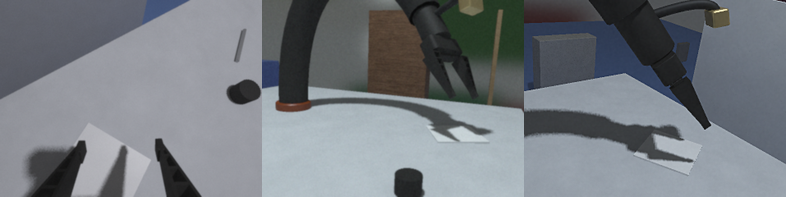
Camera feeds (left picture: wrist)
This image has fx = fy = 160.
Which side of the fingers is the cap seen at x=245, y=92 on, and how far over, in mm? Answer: Right 181 millimetres
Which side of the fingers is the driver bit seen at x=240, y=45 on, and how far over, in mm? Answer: Right 207 millimetres
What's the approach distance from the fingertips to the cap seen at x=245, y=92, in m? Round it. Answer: 0.11 metres
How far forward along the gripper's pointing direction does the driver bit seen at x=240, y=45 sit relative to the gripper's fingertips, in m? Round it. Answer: 0.19 metres
